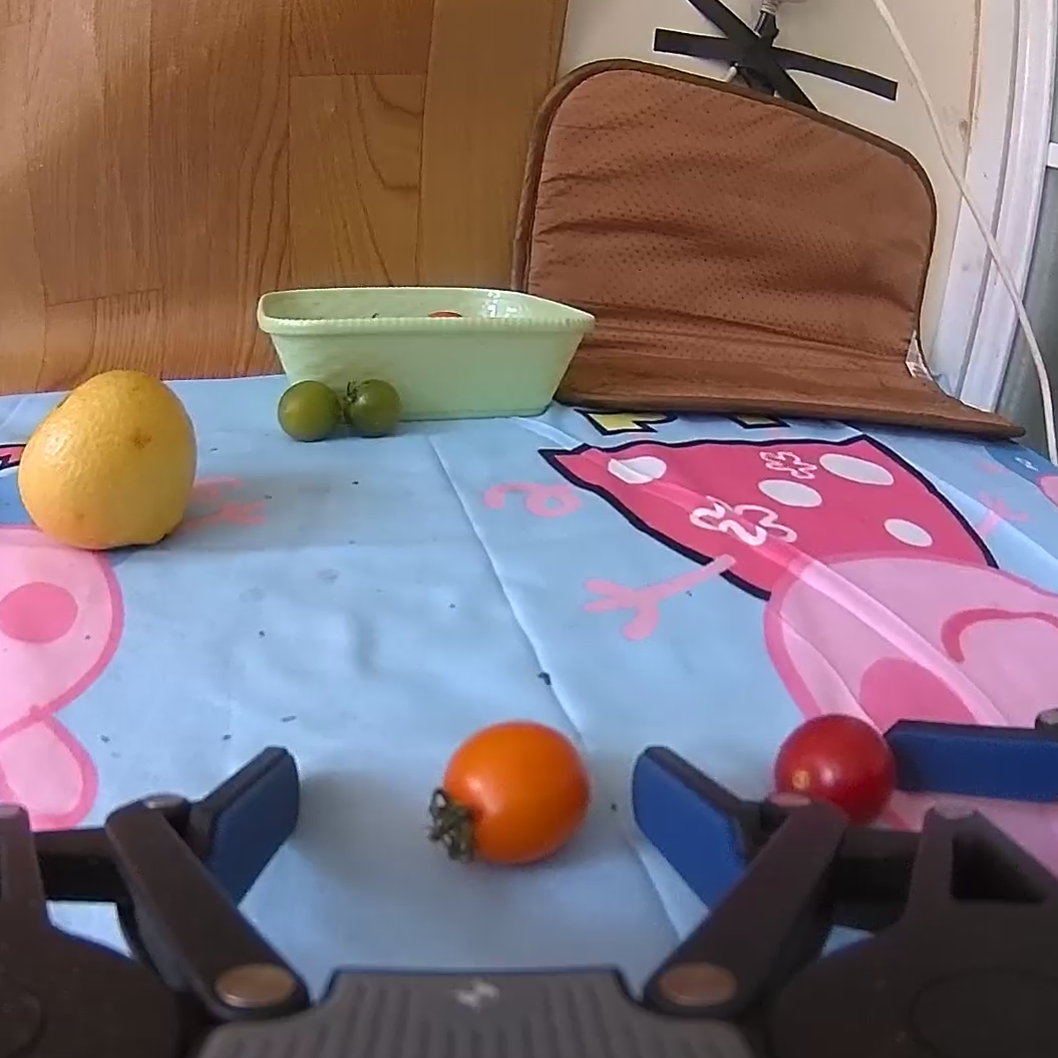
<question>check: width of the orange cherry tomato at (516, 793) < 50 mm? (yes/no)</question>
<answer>Yes.</answer>
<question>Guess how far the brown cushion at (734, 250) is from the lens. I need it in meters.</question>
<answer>That's 0.495 m.</answer>
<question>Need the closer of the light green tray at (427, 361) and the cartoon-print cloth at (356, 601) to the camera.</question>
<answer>The cartoon-print cloth sits closer.</answer>
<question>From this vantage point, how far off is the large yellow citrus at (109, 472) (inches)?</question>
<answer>The depth is 8.3 in.</answer>
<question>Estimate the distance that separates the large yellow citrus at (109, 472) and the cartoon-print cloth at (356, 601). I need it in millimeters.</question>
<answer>roughly 88 mm</answer>
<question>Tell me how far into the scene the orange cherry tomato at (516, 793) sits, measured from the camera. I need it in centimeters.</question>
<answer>I'd estimate 13.9 cm.</answer>
